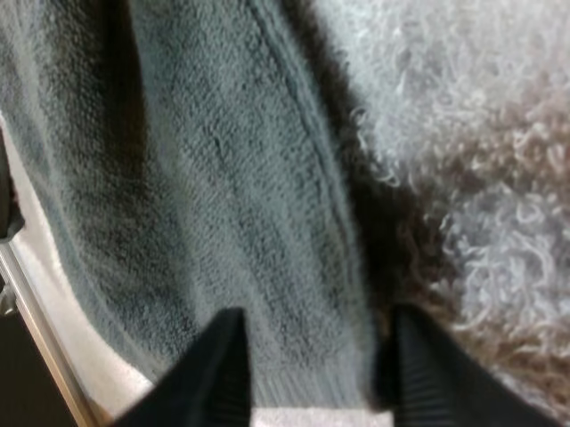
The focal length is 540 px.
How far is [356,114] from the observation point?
0.110 metres

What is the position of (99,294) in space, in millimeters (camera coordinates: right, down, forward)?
(-76, 29, 217)

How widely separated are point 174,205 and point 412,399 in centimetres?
10.5

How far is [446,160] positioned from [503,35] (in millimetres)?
25

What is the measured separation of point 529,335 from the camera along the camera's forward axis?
104mm

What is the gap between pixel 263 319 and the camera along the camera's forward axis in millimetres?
157

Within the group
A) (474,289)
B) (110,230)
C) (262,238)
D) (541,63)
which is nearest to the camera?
(541,63)

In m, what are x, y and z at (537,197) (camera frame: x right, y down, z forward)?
(0.041, -0.004, 0.091)

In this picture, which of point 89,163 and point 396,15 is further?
point 89,163

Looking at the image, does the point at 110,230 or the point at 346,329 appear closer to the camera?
the point at 346,329

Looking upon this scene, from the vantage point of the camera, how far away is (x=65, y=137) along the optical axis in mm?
173

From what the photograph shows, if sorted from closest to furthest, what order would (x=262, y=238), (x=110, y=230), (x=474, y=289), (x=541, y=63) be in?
1. (x=541, y=63)
2. (x=474, y=289)
3. (x=262, y=238)
4. (x=110, y=230)

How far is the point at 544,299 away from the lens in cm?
9.8

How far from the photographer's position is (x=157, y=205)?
181mm

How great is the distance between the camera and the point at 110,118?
17.1 centimetres

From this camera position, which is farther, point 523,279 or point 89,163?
point 89,163

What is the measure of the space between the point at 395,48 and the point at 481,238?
1.54 inches

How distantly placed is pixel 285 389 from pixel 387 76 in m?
0.103

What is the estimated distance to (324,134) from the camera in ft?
0.369

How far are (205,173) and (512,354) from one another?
0.296 feet

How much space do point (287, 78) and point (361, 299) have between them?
51mm

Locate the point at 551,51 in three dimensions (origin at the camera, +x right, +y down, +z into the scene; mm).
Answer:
(38, -25, 81)

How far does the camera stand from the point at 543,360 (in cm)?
10.3
